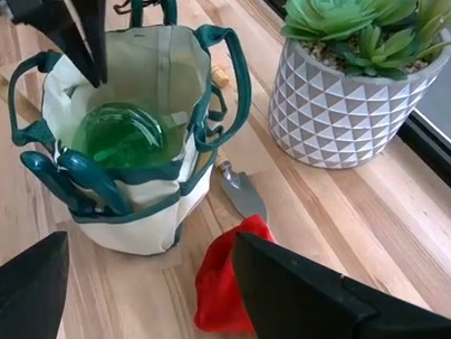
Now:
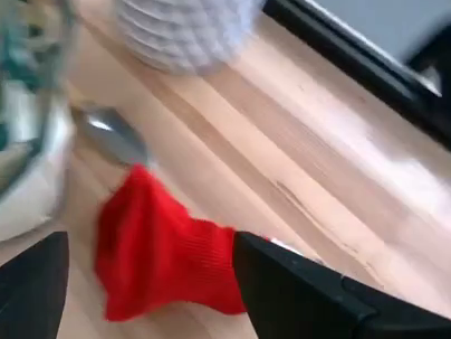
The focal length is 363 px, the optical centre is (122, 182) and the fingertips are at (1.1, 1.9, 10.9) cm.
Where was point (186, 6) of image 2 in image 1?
[333, 113]
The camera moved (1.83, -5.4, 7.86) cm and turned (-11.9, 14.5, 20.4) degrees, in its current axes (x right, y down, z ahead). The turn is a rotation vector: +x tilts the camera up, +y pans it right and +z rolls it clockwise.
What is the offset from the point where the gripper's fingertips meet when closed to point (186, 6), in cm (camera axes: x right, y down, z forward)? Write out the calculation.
In image 1: (333, 113)
Lens distortion: small, but the point shifts too little to triangulate reliably
Depth ≈ 25.4 cm
Right of the camera = (x − centre x) × depth / focal length = (186 − 122) × 25.4 / 363 = 4.5 cm
Down from the camera = (y − centre y) × depth / focal length = (6 − 182) × 25.4 / 363 = -12.3 cm
Offset = (right, down, depth) − fingertips = (4.5, -12.3, 25.4) − (1.1, 1.9, 10.9) = (3.4, -14.2, 14.5) cm
Between the fingers? no
